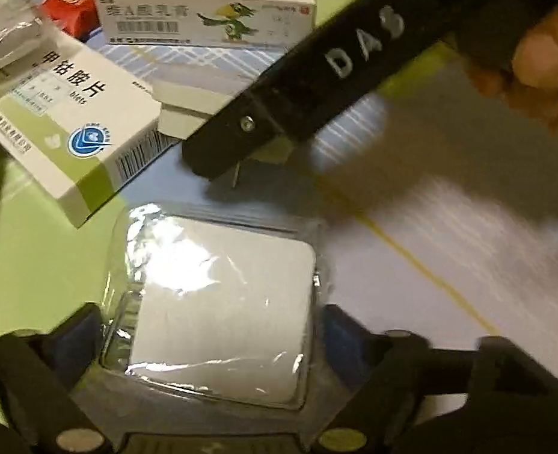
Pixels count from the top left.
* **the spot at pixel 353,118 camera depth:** 232 mm
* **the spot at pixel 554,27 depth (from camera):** 105 mm
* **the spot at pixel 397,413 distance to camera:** 73 mm
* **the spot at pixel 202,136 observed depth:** 155 mm
